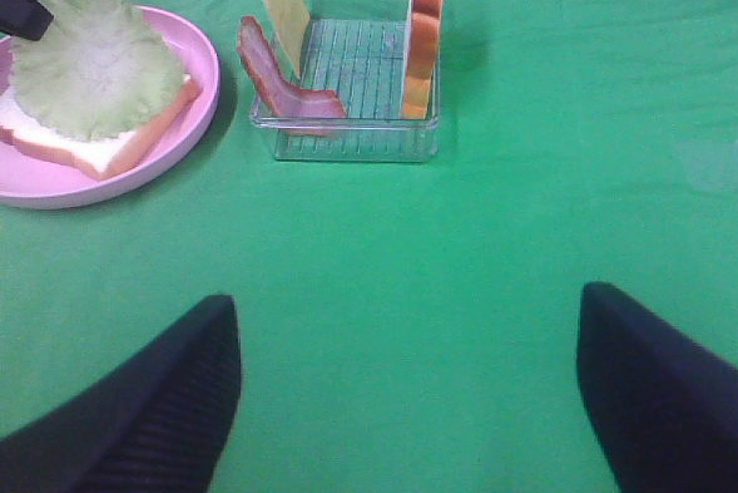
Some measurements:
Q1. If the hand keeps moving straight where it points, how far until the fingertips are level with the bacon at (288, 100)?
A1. That'd be 38.1 cm.

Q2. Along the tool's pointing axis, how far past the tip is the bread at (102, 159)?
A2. 32.3 cm.

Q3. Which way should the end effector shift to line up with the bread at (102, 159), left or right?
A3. It's left for the bread at (102, 159).

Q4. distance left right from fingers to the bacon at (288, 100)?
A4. 8.0 cm to the left.

